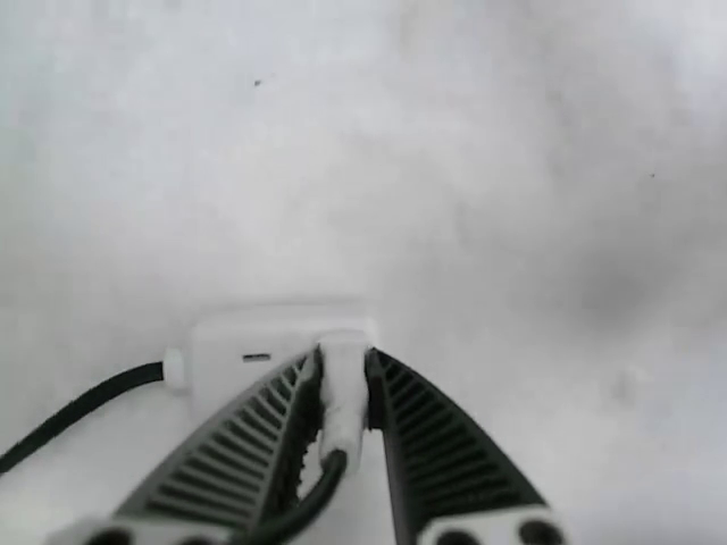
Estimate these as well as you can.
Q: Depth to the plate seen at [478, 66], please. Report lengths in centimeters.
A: not in frame
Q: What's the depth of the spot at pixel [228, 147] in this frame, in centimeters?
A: approx. 13.8 centimeters
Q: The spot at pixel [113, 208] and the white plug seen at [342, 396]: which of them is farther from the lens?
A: the spot at pixel [113, 208]
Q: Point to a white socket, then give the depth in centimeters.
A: [244, 340], 14.3 centimeters
